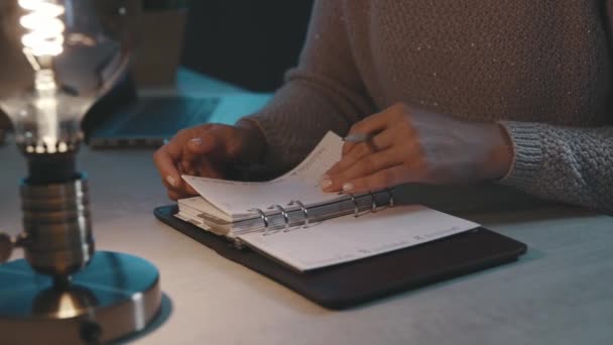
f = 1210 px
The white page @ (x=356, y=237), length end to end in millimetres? Around 192 mm long.
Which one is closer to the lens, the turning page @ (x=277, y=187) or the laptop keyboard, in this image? The turning page, I think.
